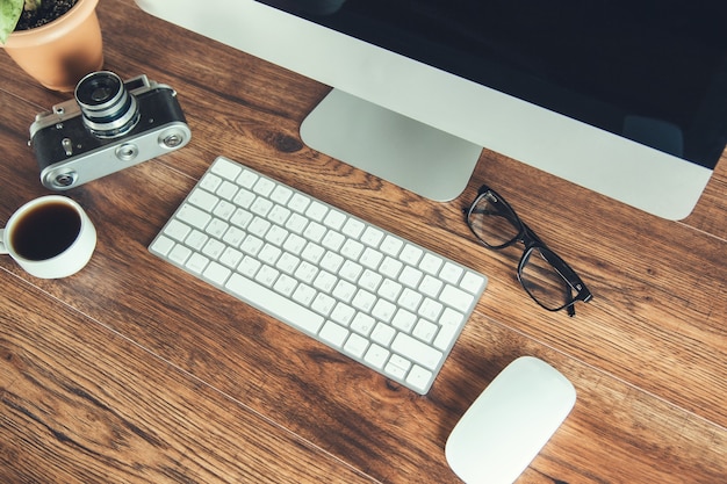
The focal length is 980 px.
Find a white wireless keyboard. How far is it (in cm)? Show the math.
Location: (323, 272)
Opposite edges: (179, 207), (458, 334)
Apparent span = sqrt((458 - 179)^2 + (334 - 207)^2) = 307 px
True span: about 26.2 cm
Depth = focal length * true span / apparent span = 980 * 26.2 / 307 = 83.6 cm
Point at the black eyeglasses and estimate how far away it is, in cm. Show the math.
Location: (534, 257)
Opposite edges: (475, 199), (575, 313)
Apparent span = sqrt((575 - 475)^2 + (313 - 199)^2) = 152 px
True span: about 13.3 cm
Depth = focal length * true span / apparent span = 980 * 13.3 / 152 = 85.8 cm
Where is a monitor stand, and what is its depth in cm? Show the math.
Location: (391, 145)
Opposite edges: (308, 115), (470, 175)
Apparent span = sqrt((470 - 308)^2 + (175 - 115)^2) = 173 px
True span: about 16.2 cm
Depth = focal length * true span / apparent span = 980 * 16.2 / 173 = 91.8 cm
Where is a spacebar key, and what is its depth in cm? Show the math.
Location: (274, 304)
Opposite edges: (228, 281), (319, 327)
Apparent span = sqrt((319 - 228)^2 + (327 - 281)^2) = 102 px
True span: about 8.7 cm
Depth = focal length * true span / apparent span = 980 * 8.7 / 102 = 83.6 cm
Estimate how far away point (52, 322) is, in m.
0.852
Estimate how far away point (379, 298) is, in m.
0.826
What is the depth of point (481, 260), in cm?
86.3
